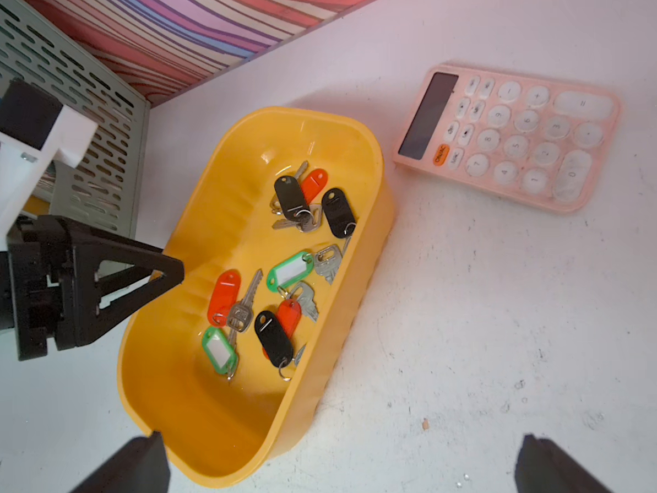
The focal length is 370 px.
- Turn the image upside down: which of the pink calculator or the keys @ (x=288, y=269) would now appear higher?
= the keys
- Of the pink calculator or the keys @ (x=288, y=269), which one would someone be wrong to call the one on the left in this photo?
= the pink calculator
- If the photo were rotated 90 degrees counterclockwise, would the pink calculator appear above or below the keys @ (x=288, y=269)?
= above
